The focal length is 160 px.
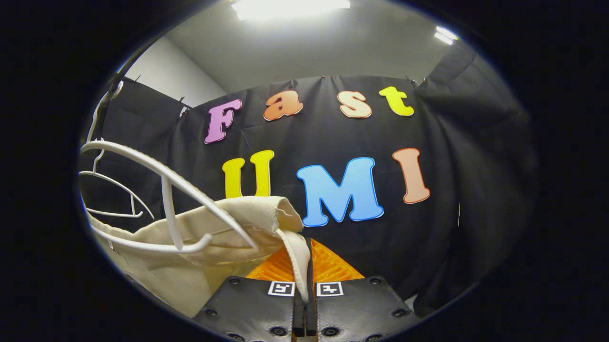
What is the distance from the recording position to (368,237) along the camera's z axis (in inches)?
21.52

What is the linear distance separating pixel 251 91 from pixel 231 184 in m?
0.75

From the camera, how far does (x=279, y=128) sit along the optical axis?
737mm

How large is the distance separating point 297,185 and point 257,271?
0.56 m

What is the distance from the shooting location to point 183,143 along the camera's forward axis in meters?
0.78

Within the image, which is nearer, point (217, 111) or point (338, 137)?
point (338, 137)

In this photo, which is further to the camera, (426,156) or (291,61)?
(291,61)

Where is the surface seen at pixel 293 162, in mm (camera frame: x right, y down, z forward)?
(-56, -61, 673)

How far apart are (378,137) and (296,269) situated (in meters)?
0.73

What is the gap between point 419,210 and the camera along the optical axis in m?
0.54

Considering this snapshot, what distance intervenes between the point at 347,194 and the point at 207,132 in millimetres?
904

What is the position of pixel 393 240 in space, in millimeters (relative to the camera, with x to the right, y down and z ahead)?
(383, 327, 526)

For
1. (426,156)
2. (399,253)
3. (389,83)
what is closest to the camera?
(399,253)

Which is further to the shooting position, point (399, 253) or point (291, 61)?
point (291, 61)

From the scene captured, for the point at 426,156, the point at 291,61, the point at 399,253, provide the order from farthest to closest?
1. the point at 291,61
2. the point at 426,156
3. the point at 399,253

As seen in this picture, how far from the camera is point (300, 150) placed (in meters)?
0.69

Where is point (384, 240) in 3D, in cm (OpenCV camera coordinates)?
(33.6, 31.7, 53.2)

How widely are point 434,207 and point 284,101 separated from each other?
1.03 meters

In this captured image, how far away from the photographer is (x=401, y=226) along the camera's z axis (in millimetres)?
536

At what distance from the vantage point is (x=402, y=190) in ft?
1.88

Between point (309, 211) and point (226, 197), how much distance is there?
39.5 centimetres

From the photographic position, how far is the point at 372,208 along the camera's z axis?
574mm

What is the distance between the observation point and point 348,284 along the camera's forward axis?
0.199 feet
